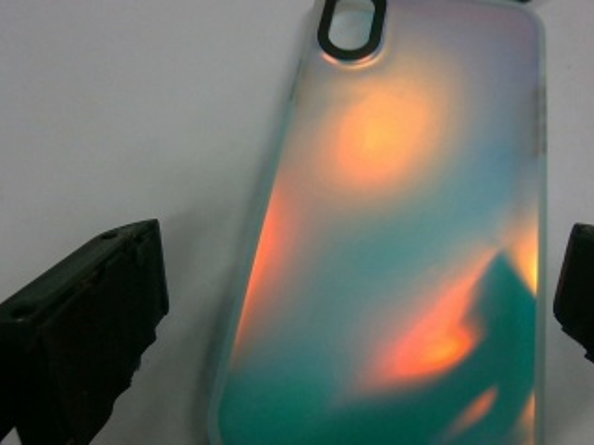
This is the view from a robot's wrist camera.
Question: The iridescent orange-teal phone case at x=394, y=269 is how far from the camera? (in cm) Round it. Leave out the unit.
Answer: 11

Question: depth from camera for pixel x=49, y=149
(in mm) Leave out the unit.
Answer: 123

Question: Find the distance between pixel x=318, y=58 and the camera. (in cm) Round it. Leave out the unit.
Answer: 13

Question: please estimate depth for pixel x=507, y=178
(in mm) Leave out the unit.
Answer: 114

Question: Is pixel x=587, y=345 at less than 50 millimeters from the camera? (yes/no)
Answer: no

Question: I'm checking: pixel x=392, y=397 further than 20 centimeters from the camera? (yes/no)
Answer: no

